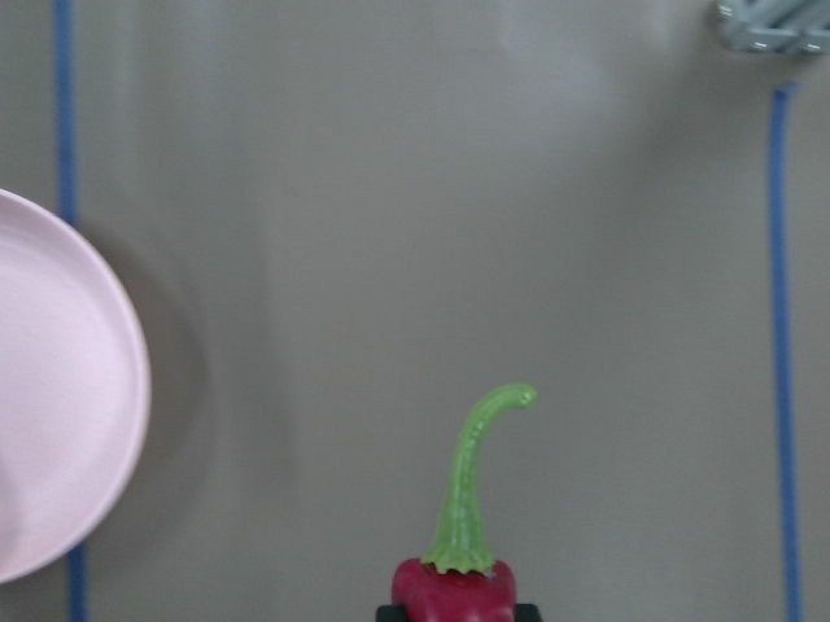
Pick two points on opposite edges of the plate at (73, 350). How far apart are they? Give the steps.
Actual size: about 15.3 cm
Edges: (75, 232), (75, 544)
Size in pixels = 544 - 232 = 312 px
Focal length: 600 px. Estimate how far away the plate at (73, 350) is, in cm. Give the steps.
Depth = focal length * actual size / size in pixels = 600 * 15.3 / 312 = 29.4 cm
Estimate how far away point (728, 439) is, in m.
0.346
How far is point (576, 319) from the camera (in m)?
0.340
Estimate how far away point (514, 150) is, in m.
0.339
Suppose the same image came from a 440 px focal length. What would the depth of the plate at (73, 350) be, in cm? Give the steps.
Depth = focal length * actual size / size in pixels = 440 * 15.3 / 312 = 21.6 cm
